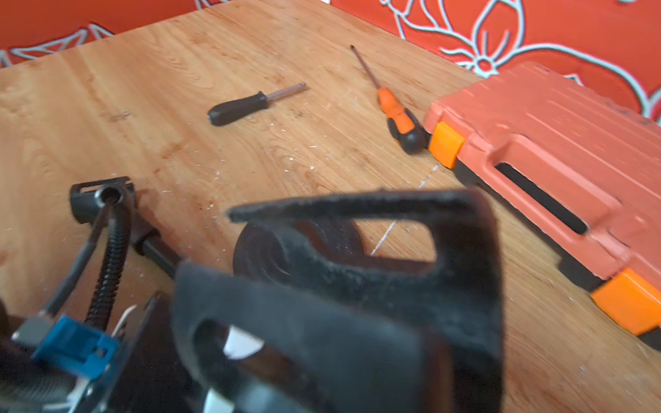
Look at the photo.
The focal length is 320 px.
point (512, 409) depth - 24 centimeters
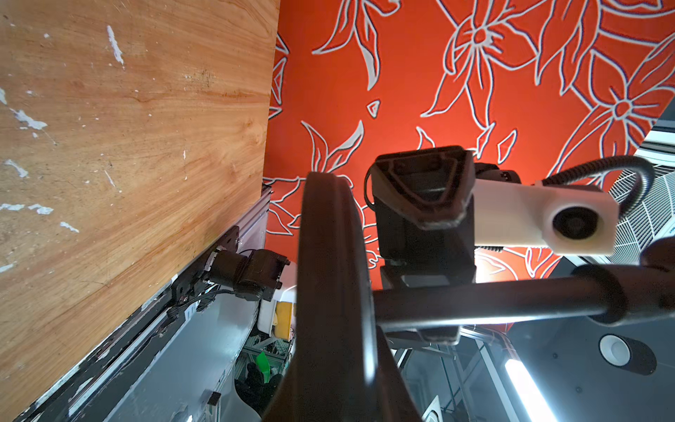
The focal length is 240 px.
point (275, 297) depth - 49 centimeters
